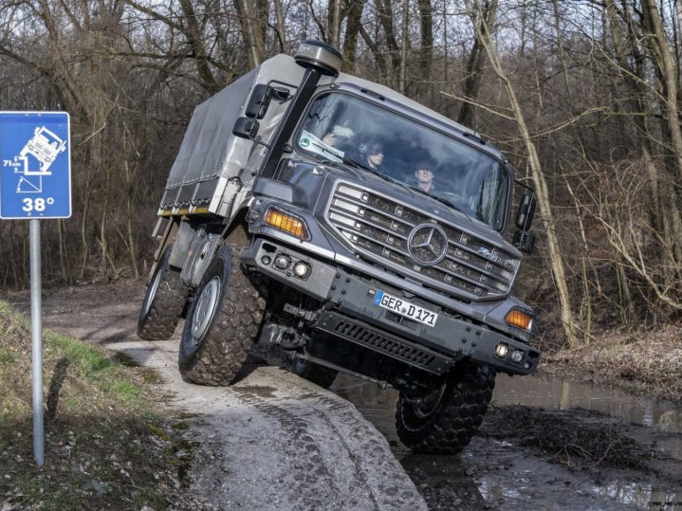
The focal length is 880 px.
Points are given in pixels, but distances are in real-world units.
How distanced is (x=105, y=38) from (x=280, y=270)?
16140 millimetres

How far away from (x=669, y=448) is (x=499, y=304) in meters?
2.23

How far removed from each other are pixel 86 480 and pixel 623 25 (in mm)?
13641

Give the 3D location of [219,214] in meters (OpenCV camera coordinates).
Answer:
(-1.22, -0.41, 8.78)

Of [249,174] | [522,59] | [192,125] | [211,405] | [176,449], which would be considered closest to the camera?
[176,449]

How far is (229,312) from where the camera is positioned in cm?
704

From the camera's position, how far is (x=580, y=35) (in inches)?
625

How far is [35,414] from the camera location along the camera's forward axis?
16.1 feet

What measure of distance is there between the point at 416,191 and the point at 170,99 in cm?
1906

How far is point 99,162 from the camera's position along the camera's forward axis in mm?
24898

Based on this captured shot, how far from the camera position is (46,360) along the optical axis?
6615mm

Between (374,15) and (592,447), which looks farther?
(374,15)

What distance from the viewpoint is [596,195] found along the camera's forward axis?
45.6ft

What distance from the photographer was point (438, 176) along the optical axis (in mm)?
7875

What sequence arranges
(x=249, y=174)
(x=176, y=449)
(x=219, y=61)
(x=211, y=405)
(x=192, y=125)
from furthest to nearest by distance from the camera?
1. (x=219, y=61)
2. (x=192, y=125)
3. (x=249, y=174)
4. (x=211, y=405)
5. (x=176, y=449)

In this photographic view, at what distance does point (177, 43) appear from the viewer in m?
22.1

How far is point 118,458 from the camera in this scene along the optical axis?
543 centimetres

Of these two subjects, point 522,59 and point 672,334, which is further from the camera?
point 522,59

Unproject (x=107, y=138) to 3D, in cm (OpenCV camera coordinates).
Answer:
(-662, -331, 2484)

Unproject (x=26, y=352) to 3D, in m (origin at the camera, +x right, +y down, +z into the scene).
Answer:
(-2.26, 0.69, 6.27)

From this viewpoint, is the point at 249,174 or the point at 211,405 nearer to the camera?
the point at 211,405

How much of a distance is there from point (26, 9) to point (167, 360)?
1662cm

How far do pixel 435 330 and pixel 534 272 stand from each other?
11.7 meters
